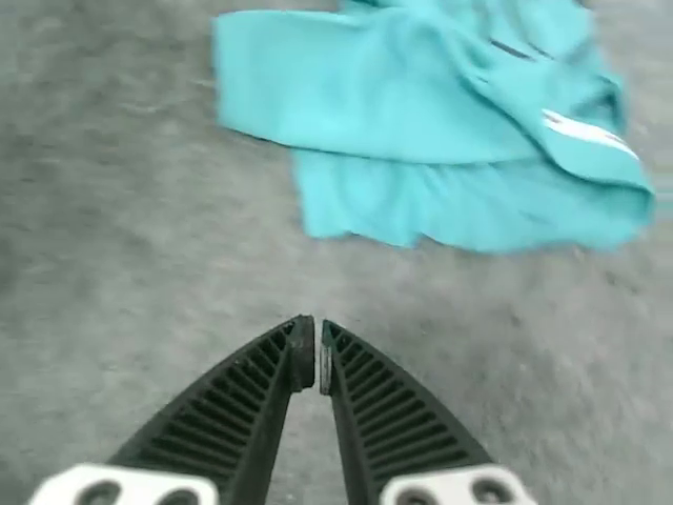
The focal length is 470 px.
Seen from the camera, the surface at <267, 76> lies at a depth of 222 mm.
For the surface at <2, 155> versus the teal shirt at <442, 138>, the deeper object is the teal shirt at <442, 138>.
From the viewpoint of this photo, the surface at <612, 376> is 259 mm away.
The range from the camera to the surface at <437, 141> is 237 mm.
Ranking the surface at <577, 140> and the surface at <18, 145> by depth, the farther comes out as the surface at <577, 140>.
Seen from the camera, the surface at <144, 87> lies at a depth of 208 mm.
The distance from the surface at <577, 140> to the teal shirt at <442, 138> is 70 mm.
